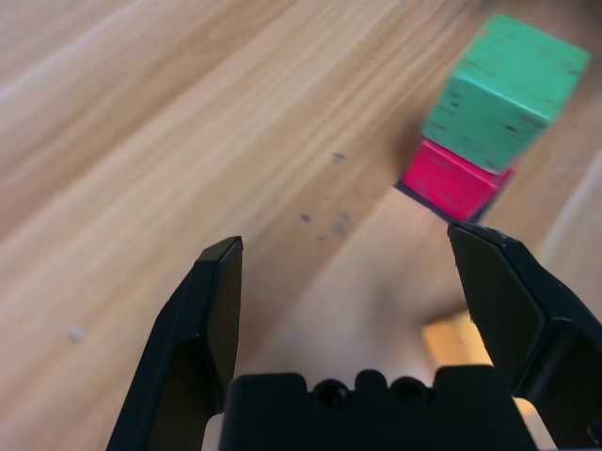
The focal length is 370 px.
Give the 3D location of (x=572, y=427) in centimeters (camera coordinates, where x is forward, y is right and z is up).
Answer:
(7.0, 5.2, -3.9)

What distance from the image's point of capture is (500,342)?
3.52 inches

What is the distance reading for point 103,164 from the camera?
0.211 metres

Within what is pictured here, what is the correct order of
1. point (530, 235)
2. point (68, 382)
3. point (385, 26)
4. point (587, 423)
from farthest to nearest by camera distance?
point (385, 26) → point (530, 235) → point (68, 382) → point (587, 423)

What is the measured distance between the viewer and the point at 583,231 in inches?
7.84

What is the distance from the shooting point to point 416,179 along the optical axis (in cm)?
19.8

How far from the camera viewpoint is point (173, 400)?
6.8 cm

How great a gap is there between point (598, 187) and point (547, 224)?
0.138 ft

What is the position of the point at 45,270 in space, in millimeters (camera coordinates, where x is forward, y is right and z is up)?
(186, -131, -23)

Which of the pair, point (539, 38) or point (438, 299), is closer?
point (539, 38)

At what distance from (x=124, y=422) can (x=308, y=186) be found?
16.1 centimetres

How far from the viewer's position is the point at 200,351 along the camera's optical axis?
7.7cm

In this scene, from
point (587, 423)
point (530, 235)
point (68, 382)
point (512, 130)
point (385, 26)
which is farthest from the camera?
point (385, 26)

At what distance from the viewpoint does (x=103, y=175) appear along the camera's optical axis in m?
0.208

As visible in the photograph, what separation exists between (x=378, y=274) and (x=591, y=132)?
164 mm

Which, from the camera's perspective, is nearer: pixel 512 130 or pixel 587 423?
pixel 587 423

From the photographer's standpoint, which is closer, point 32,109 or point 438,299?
point 438,299

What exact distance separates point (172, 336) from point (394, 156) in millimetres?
174

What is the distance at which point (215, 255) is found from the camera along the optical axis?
0.338 feet

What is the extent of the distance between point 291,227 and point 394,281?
60mm

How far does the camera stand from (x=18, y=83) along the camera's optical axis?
232 mm

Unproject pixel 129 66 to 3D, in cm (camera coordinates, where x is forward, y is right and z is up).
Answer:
(23.9, -11.3, 10.4)

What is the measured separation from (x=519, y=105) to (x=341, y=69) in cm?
13.4
